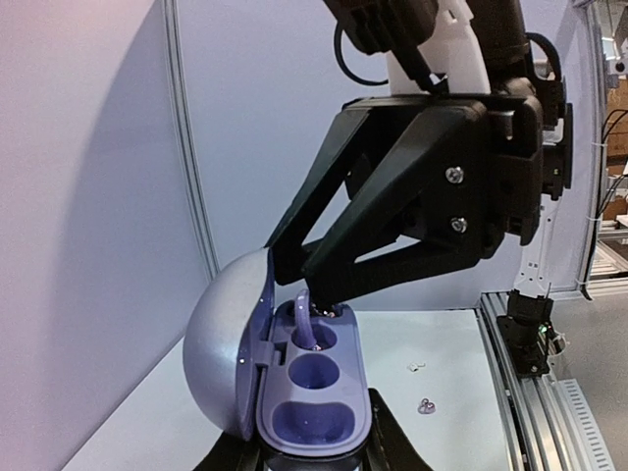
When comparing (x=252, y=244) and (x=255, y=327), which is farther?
(x=252, y=244)

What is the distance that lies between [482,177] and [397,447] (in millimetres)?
92

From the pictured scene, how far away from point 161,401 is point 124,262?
11.39 inches

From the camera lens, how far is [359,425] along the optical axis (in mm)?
66

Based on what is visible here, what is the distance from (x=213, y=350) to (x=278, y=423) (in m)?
0.022

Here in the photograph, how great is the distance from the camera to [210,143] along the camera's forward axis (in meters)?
0.803

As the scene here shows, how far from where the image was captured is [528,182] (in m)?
0.105

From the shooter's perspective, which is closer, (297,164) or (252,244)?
(297,164)

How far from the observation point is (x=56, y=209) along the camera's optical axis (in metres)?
0.447

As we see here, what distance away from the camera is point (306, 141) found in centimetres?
74.9

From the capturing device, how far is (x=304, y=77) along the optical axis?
2.299 feet

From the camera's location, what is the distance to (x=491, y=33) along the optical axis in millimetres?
139

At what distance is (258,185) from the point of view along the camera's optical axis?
812 millimetres

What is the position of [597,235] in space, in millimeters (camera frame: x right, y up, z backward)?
(725, -13, -633)

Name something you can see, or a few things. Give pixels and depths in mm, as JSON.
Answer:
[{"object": "open case", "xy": [312, 392], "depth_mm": 73}, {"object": "purple earbud", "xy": [305, 319], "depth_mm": 91}]

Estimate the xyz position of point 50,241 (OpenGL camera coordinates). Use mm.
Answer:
(-429, -18, -434)

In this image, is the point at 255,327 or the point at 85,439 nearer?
the point at 255,327
